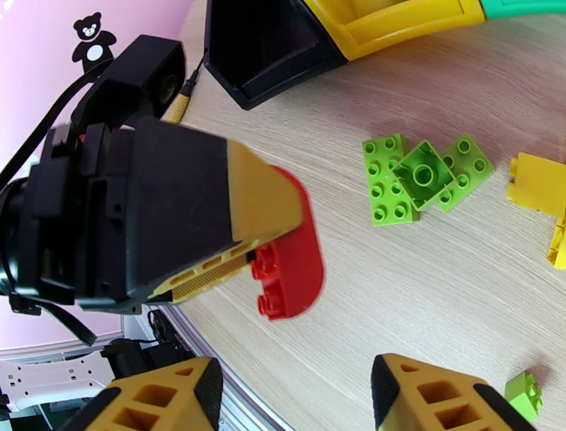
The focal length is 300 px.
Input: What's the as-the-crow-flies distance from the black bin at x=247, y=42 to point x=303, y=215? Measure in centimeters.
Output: approx. 26.1 cm
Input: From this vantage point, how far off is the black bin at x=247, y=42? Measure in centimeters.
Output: approx. 28.2 cm
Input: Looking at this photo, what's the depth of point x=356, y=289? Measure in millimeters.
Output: approx. 242 mm
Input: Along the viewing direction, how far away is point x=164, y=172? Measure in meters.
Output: approx. 0.084 m
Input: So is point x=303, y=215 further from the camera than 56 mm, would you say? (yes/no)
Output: yes
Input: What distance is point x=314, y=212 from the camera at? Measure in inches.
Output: approx. 10.5 in
